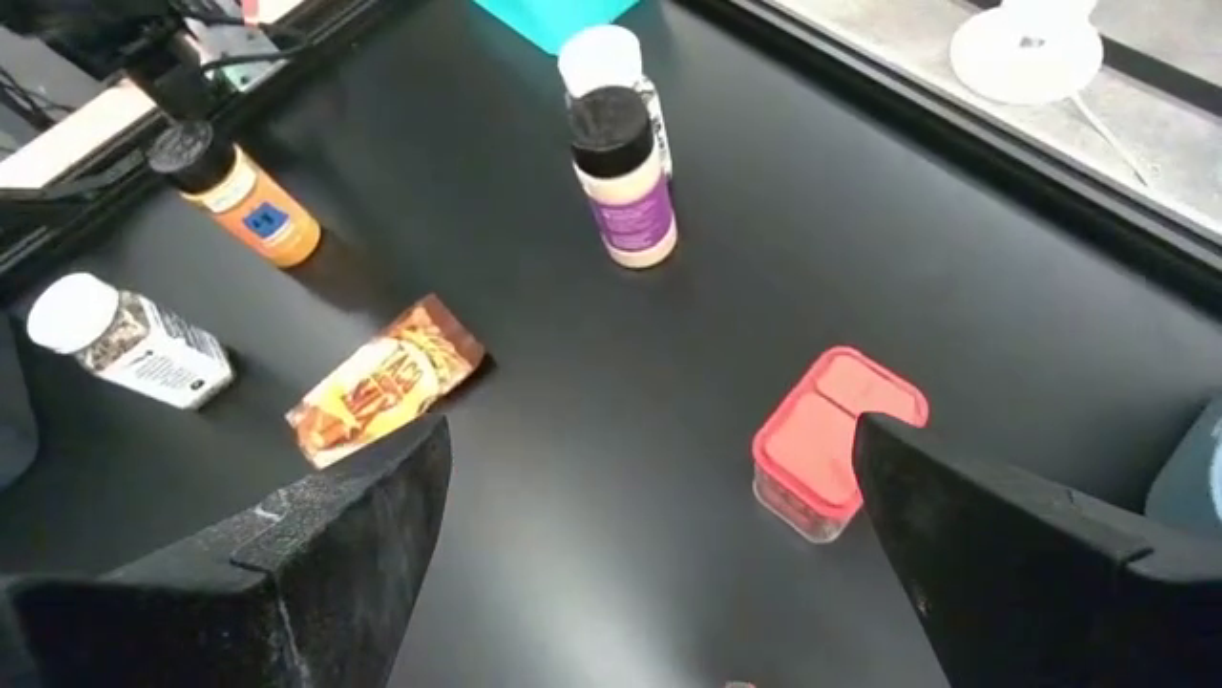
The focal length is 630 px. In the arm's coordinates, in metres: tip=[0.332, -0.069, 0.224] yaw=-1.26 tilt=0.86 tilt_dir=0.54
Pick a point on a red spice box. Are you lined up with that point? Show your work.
Red spice box: at (808, 490)
Going straight down, the gripper lands at: (747, 579)
Offset right in the picture ~ 0.031 m
Offset up in the picture ~ 0.026 m
Picture right, in the arm's axes = (cos(yaw), sin(yaw)) = (cos(-1.26), sin(-1.26)) = (0.306, -0.952)
Picture up, in the arm's axes = (-sin(yaw), cos(yaw)) = (0.952, 0.306)
Move = offset right * picture right + offset up * picture up = 0.031 * (0.306, -0.952) + 0.026 * (0.952, 0.306) = (0.034, -0.022) m
New position = tip + move = (0.332, -0.069) + (0.034, -0.022) = (0.366, -0.091) m
Length of the move = sqrt(0.034**2 + (-0.022)**2) = 0.040 m
Lined up (within 0.02 m)? 0.040 >= 0.02, so no
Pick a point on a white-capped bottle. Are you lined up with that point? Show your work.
White-capped bottle: at (96, 322)
Going straight down, the gripper lands at: (747, 579)
Offset right in the picture ~ -0.343 m
Offset up in the picture ~ 0.132 m
Picture right, in the arm's axes = (cos(yaw), sin(yaw)) = (cos(-1.26), sin(-1.26)) = (0.306, -0.952)
Picture up, in the arm's axes = (-sin(yaw), cos(yaw)) = (0.952, 0.306)
Move = offset right * picture right + offset up * picture up = -0.343 * (0.306, -0.952) + 0.132 * (0.952, 0.306) = (0.021, 0.367) m
New position = tip + move = (0.332, -0.069) + (0.021, 0.367) = (0.353, 0.298) m
Length of the move = sqrt(0.021**2 + 0.367**2) = 0.368 m
Lined up (within 0.02 m)? 0.368 >= 0.02, so no
